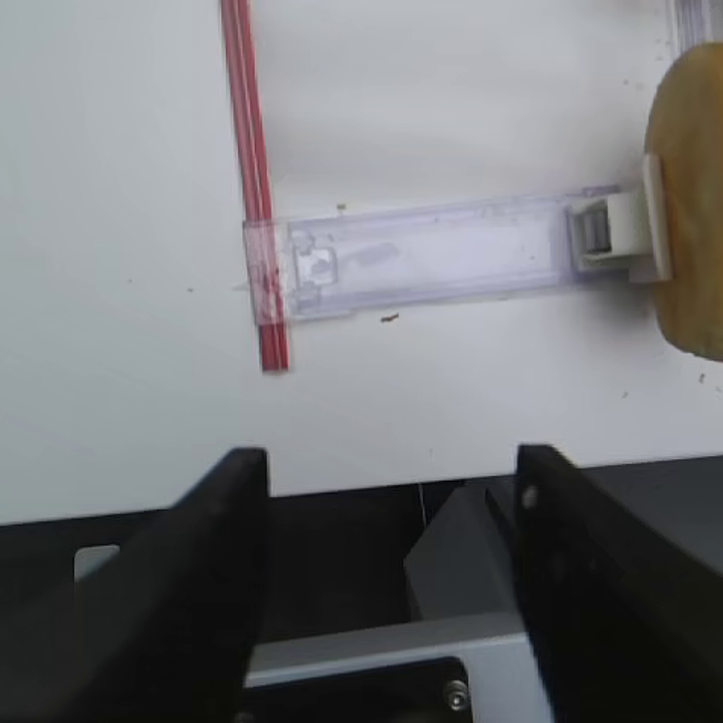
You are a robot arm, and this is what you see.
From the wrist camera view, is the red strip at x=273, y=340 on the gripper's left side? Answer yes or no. yes
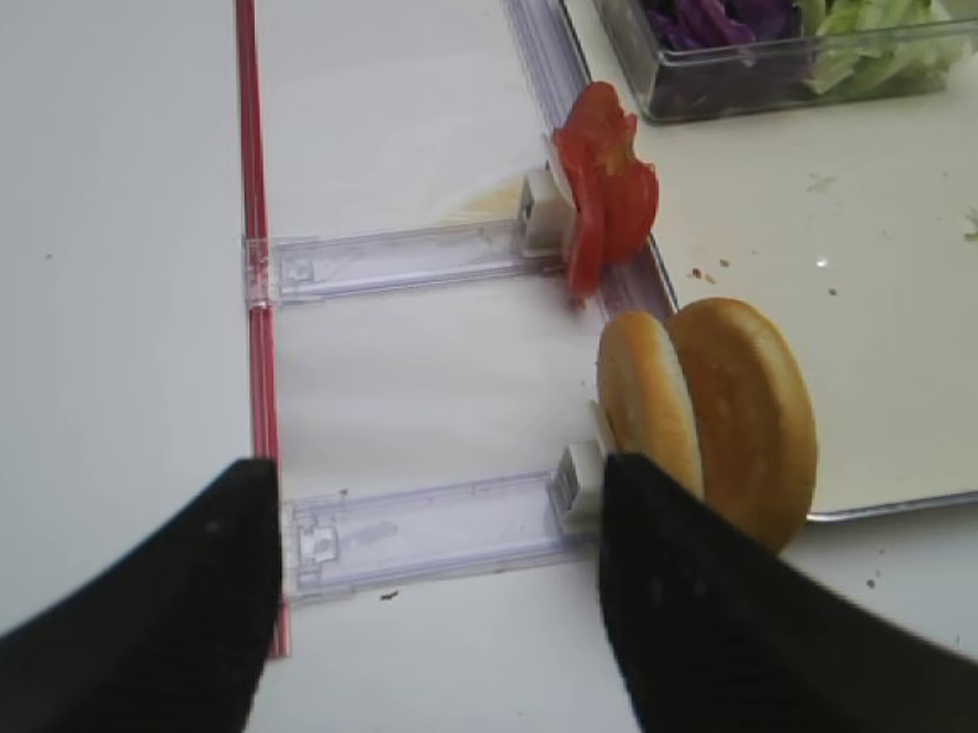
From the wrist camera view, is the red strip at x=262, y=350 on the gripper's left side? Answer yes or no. yes
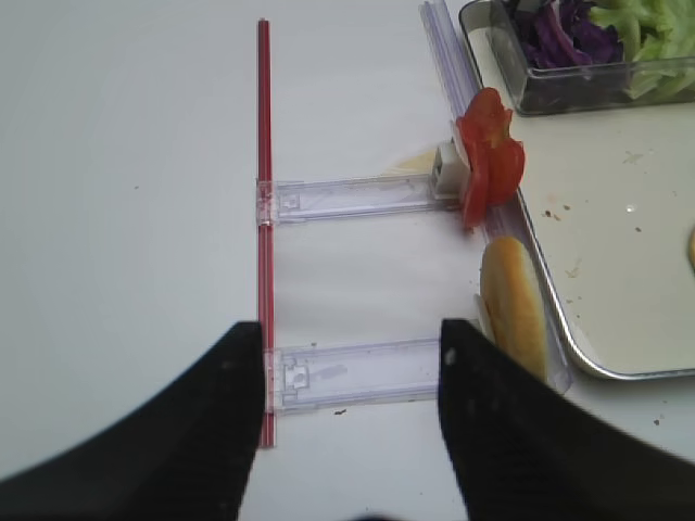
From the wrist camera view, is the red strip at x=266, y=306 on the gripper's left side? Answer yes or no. yes
